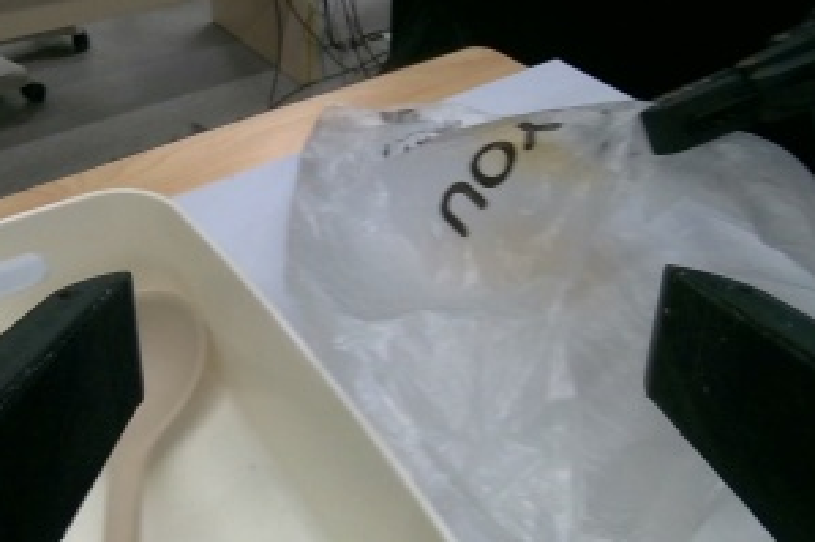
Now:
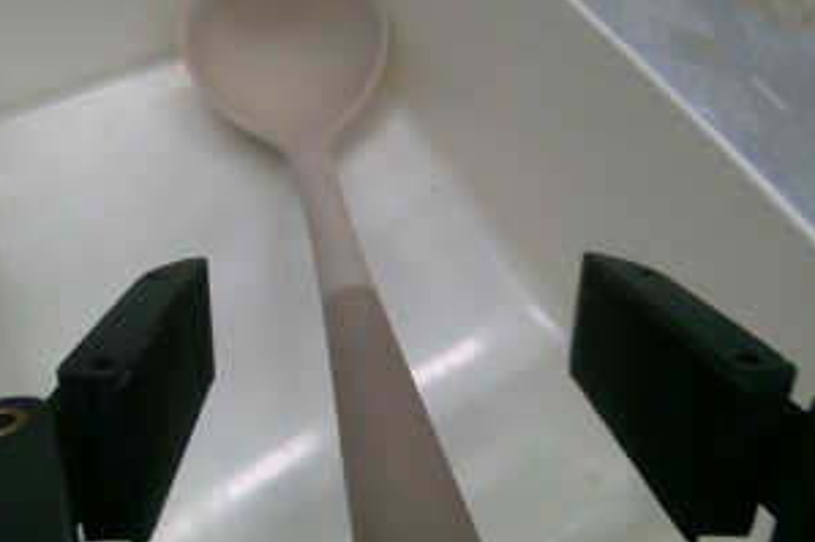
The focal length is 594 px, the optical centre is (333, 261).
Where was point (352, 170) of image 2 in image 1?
[184, 456]
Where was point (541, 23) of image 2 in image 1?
[291, 356]
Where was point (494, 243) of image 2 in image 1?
[304, 515]
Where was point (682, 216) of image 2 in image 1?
[398, 517]
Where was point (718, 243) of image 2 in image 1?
out of view
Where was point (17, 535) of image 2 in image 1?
on the gripper
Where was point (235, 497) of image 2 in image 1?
out of view
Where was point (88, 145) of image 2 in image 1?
out of view
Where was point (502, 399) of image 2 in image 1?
out of view
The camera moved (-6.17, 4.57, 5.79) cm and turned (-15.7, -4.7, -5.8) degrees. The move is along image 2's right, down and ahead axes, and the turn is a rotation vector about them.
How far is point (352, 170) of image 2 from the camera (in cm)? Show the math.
In image 1: (184, 456)
Lens distortion: small
Without the rotation = (184, 456) rotated by (15.7, 4.7, 5.8) degrees = (231, 273)
Parallax in x = 231 - 352 = -121 px
Pixels from centre = 231 - 333 = -102 px
Depth = (focal length * move right - pixels from centre * move ahead) / parallax = (594 * (-6.17) - (-102) * 5.79) / (-121) = (-3664.98 - (-590.58)) / (-121) = -3074.4 / (-121) = 25.4 cm
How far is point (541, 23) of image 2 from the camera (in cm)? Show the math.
In image 1: (291, 356)
Lens distortion: small
Without the rotation = (291, 356) rotated by (15.7, 4.7, 5.8) degrees = (339, 190)
Parallax in x = 339 - 541 = -202 px
Pixels from centre = 339 - 333 = 6 px
Depth = (focal length * move right - pixels from centre * move ahead) / parallax = (594 * (-6.17) - 6 * 5.79) / (-202) = (-3664.98 - 34.74) / (-202) = -3699.72 / (-202) = 18.3 cm
